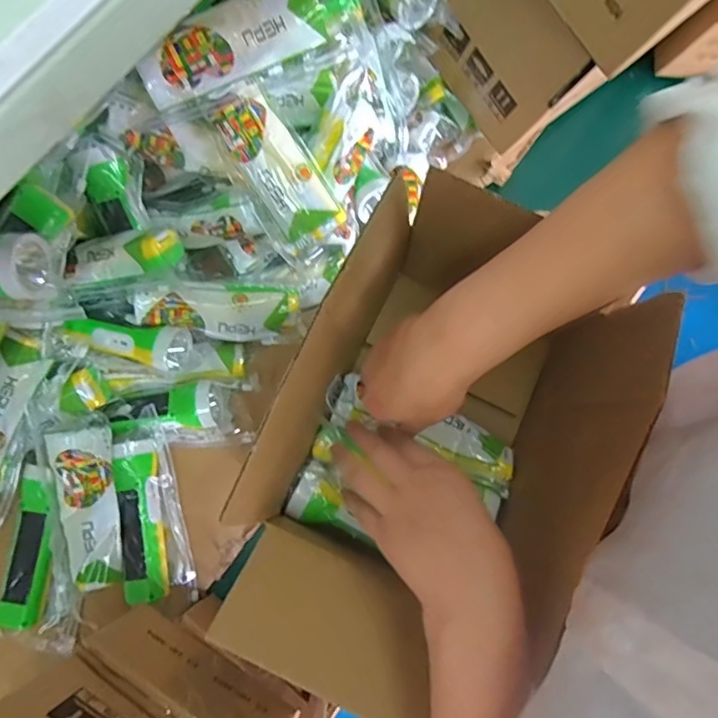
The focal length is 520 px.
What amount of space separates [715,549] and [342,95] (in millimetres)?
482

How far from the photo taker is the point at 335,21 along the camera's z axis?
1.712 ft

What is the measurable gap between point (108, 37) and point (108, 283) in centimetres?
35.4

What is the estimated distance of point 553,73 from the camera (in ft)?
1.764

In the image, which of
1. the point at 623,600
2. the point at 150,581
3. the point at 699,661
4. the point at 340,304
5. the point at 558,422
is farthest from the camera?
the point at 150,581

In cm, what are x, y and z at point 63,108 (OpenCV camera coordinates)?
(-12.5, -10.6, 22.2)

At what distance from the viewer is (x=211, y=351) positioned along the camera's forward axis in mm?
595

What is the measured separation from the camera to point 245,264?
59.8 centimetres

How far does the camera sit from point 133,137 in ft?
1.630

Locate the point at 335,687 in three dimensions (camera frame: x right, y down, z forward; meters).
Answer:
(-0.015, 0.205, 0.327)

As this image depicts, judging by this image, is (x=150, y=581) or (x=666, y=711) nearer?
(x=666, y=711)

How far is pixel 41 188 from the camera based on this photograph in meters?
0.467

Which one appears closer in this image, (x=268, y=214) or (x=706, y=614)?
(x=706, y=614)

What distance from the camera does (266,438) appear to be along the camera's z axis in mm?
327

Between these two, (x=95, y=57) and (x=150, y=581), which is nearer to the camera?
(x=95, y=57)

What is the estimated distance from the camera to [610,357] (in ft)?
1.332

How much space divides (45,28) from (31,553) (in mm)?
550

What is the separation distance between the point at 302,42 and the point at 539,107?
266 millimetres

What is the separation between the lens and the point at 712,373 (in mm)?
305

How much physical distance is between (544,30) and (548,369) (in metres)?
0.328

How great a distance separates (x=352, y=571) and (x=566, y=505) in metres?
0.157

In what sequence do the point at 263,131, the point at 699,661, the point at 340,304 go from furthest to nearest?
the point at 263,131, the point at 340,304, the point at 699,661

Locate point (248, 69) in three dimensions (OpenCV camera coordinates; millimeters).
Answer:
(-100, -263, 476)
